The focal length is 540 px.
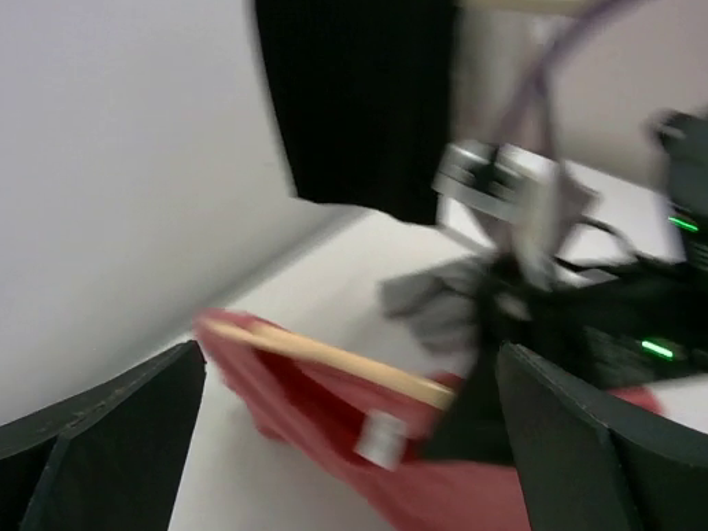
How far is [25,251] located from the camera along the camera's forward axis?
0.70m

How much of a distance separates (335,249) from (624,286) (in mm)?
667

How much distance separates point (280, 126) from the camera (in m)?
0.48

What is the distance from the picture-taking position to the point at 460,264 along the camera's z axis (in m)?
0.78

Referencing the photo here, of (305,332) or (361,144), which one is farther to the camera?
(305,332)

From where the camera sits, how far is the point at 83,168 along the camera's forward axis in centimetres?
69.7

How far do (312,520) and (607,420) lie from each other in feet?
1.79

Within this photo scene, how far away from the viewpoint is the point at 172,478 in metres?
0.13

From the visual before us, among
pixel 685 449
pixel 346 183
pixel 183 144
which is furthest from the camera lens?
pixel 183 144

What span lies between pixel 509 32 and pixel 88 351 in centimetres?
73.2

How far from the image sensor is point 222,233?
0.88 meters

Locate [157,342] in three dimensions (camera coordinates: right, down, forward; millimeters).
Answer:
(-298, 117, 819)

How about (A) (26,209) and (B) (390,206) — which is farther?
(A) (26,209)

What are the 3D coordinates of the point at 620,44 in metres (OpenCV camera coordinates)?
(0.380, -0.314, 0.758)

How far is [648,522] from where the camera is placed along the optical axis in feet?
0.22

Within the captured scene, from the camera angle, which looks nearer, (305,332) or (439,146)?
(439,146)

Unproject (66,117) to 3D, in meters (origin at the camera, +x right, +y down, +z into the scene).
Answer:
(-0.345, -0.177, 0.660)

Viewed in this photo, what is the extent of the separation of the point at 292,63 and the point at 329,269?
0.45 m

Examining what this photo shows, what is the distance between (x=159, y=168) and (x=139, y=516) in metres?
0.72

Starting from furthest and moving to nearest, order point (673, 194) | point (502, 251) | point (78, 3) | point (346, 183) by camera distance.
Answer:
1. point (78, 3)
2. point (346, 183)
3. point (502, 251)
4. point (673, 194)

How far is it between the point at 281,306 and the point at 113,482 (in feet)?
2.34

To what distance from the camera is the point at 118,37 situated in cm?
66.0

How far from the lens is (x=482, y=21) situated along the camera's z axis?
0.37 m
